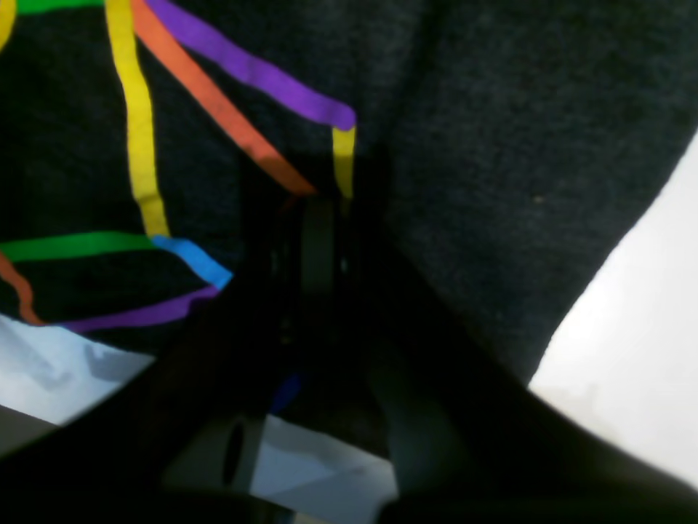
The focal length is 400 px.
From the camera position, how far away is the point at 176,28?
0.303 ft

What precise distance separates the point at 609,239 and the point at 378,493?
114 millimetres

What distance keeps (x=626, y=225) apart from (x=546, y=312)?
0.029 m

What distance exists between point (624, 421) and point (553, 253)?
6.9cm

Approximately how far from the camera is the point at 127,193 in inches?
4.16

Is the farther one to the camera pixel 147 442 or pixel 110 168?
pixel 110 168

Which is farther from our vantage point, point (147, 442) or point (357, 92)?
point (357, 92)

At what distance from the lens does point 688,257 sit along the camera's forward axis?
110mm

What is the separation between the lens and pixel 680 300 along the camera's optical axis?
0.374ft

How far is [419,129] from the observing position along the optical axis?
3.85 inches

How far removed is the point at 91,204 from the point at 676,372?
0.577ft

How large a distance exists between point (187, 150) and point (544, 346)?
0.113 metres

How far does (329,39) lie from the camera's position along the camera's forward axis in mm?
94

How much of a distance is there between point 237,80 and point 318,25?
0.023 m

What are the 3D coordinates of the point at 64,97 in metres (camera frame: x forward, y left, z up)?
(0.098, 0.074, 0.042)

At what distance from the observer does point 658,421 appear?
0.422ft

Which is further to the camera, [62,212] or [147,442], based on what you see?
[62,212]

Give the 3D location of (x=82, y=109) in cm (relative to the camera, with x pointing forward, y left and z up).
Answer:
(9.9, 6.9, 4.0)

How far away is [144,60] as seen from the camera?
0.312ft

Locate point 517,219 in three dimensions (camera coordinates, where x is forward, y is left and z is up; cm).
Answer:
(10.0, -4.1, 1.0)

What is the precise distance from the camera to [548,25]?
92 millimetres
